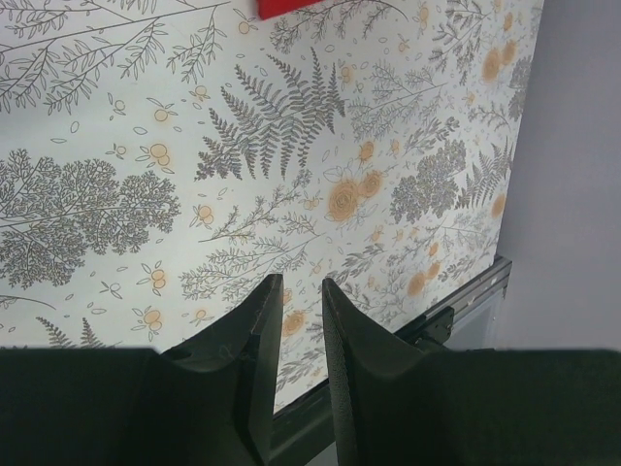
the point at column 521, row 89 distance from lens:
54.7 cm
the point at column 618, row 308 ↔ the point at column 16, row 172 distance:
80.6 cm
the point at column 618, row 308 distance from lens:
61.6 cm
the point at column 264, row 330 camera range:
8.9 cm
